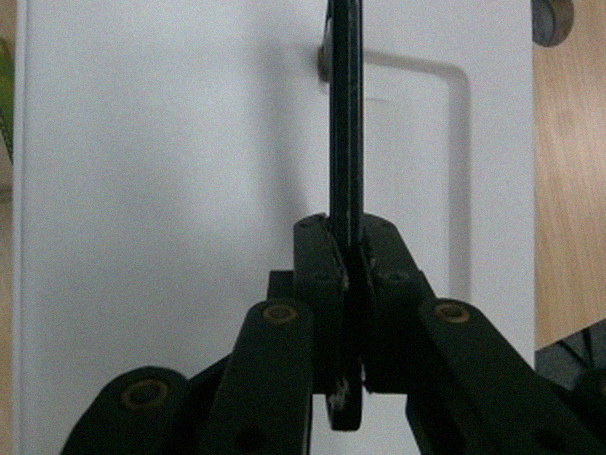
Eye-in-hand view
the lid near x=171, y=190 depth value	16 centimetres
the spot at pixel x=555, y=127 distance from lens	31 centimetres
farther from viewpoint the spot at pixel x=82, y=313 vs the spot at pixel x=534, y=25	The spot at pixel x=534, y=25
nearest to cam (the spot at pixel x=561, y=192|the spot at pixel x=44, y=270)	The spot at pixel x=44, y=270
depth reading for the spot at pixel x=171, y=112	16 centimetres
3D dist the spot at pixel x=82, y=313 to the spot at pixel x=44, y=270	2 centimetres
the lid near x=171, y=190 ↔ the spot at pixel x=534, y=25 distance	30 centimetres
